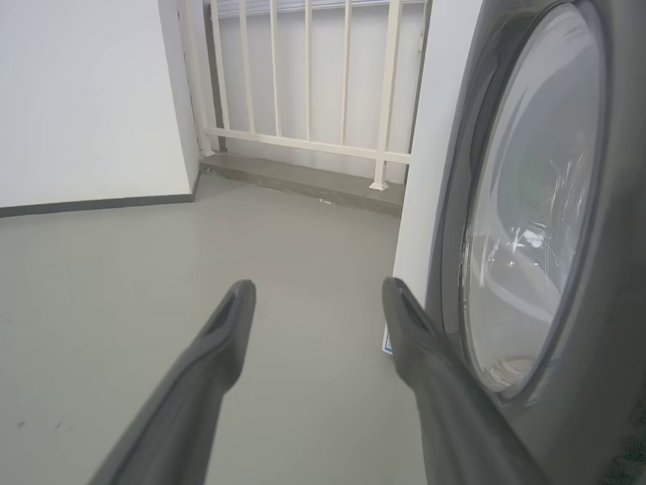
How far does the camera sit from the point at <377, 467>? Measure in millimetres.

512 millimeters

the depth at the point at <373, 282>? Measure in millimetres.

954 millimeters

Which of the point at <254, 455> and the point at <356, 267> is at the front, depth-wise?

the point at <254, 455>

